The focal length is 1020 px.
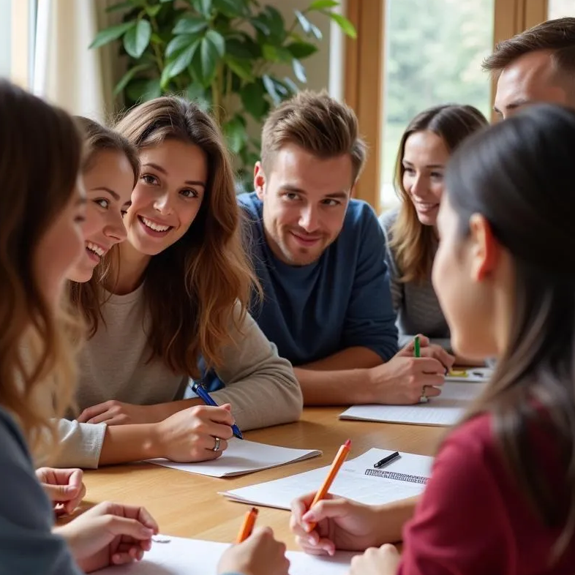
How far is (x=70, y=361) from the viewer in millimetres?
1133

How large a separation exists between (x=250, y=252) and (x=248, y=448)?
75cm

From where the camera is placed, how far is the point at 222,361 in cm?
212

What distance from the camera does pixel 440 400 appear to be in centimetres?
233

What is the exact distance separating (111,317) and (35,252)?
1.12 meters

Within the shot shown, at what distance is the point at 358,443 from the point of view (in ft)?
6.31

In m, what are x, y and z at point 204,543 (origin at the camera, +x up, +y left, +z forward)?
(-0.34, 0.11, 1.36)

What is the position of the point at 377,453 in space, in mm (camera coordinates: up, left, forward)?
(-296, -162, 1827)

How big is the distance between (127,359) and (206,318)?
0.18 m

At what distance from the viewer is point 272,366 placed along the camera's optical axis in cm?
214

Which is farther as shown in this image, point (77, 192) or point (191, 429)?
point (191, 429)

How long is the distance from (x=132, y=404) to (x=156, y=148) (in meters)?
0.53

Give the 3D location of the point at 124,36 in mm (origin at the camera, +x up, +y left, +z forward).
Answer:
(952, 619, 3852)

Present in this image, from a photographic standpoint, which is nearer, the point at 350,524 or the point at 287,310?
the point at 350,524

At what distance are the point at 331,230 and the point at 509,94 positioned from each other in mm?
575

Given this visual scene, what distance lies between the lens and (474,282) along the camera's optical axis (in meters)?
0.94

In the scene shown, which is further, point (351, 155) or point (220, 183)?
point (351, 155)

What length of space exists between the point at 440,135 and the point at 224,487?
1.59 m

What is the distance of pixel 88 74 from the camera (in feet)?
12.5

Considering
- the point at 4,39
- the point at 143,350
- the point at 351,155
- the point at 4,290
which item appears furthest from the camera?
the point at 4,39

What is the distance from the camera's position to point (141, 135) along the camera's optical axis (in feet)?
6.94

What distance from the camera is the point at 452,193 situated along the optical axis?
94 cm

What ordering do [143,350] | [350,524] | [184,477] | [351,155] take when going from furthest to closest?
[351,155] → [143,350] → [184,477] → [350,524]
